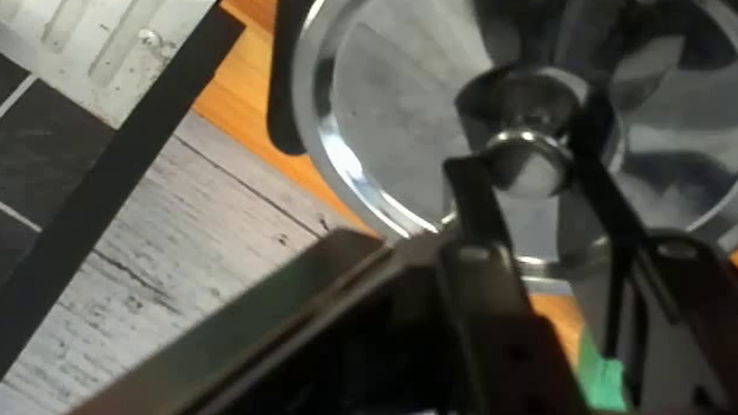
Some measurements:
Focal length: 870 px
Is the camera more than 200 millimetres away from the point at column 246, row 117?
yes
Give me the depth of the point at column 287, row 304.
11.6 centimetres or so.
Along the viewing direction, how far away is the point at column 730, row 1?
That's 15.0 centimetres.
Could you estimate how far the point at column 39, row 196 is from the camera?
28.9 centimetres, roughly.
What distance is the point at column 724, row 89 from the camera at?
It's roughly 16.3 centimetres from the lens.
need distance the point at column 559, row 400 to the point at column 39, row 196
Straight line: 23.8 centimetres.
